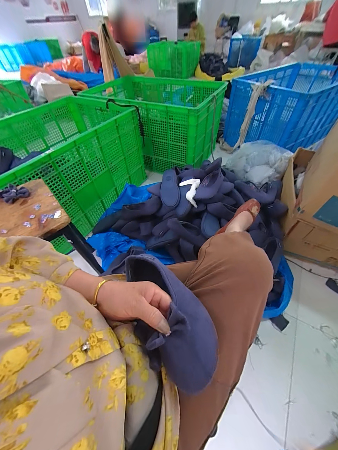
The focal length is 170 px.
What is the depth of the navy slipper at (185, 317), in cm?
27.8
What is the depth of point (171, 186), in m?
0.881
